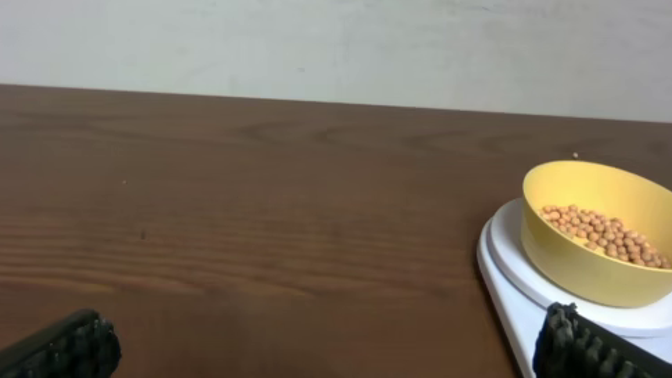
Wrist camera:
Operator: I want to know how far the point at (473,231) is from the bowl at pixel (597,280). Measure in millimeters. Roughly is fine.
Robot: 135 mm
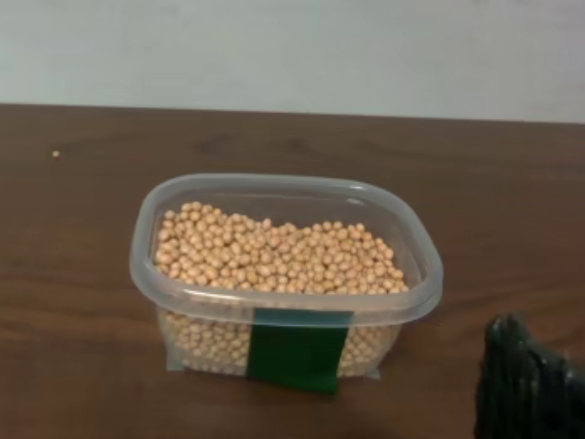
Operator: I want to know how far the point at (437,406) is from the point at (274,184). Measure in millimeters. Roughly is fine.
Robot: 152 mm
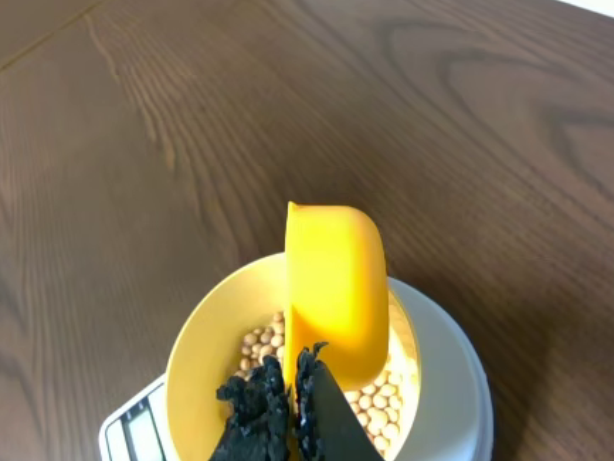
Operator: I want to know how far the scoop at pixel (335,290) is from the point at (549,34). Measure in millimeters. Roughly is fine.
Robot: 357 mm
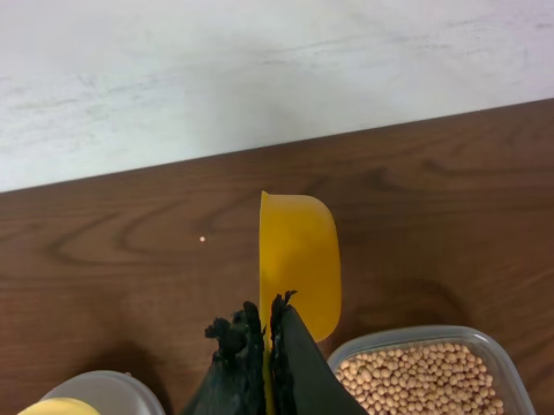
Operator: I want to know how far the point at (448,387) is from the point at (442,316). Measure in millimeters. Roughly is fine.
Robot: 92 mm
